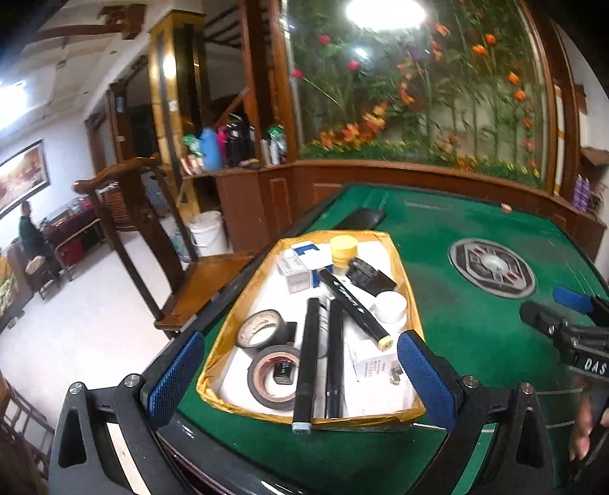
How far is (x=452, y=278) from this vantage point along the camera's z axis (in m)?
0.309

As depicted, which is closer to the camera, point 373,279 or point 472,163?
point 373,279

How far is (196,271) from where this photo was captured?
89.7cm

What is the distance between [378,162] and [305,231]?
103.0cm

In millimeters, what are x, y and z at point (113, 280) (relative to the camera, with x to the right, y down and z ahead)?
(-2006, 185, 1913)

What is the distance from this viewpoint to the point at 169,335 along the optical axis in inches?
26.96

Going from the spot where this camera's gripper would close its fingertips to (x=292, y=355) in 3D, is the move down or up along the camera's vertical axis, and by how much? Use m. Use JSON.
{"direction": "down", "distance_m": 0.048}

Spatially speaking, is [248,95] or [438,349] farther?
[248,95]

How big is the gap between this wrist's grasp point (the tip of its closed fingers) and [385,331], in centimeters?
9.1

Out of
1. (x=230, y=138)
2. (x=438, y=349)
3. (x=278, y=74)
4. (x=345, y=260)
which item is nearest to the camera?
(x=438, y=349)

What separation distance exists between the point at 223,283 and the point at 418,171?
1.183 metres

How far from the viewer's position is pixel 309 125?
54.52 inches

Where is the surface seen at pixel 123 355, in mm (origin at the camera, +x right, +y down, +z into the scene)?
(-1171, 610, 1118)

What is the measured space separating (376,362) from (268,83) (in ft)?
6.144

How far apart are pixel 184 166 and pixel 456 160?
80.75 inches

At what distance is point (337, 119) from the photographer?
1277mm

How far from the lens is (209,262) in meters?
0.944

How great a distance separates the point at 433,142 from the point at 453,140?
5.49 inches

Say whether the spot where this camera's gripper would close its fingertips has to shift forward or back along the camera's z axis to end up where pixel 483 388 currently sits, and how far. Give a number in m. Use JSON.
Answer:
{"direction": "back", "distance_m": 0.077}

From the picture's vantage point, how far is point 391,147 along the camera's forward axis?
1237mm

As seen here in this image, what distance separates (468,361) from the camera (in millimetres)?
189

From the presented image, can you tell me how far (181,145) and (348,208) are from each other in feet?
6.078

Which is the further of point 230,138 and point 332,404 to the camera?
point 230,138

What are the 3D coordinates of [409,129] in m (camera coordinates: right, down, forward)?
(0.649, -0.799, 1.124)

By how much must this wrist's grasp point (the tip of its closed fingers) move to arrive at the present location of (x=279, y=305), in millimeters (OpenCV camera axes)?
(-28, 21, 169)

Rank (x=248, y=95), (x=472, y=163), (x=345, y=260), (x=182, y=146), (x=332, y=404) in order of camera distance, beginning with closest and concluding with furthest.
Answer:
1. (x=332, y=404)
2. (x=345, y=260)
3. (x=472, y=163)
4. (x=248, y=95)
5. (x=182, y=146)

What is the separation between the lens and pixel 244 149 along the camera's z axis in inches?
63.02
